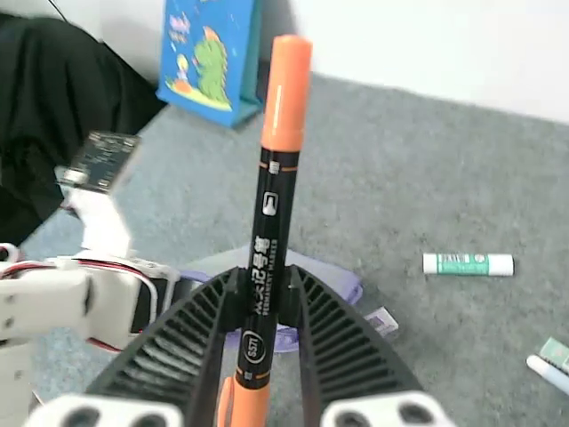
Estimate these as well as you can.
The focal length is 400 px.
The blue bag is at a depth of 651 millimeters.
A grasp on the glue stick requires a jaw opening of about 23 millimeters.
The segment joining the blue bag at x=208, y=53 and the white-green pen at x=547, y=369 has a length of 611 millimeters.
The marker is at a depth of 124 millimeters.
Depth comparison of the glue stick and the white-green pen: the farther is the glue stick.
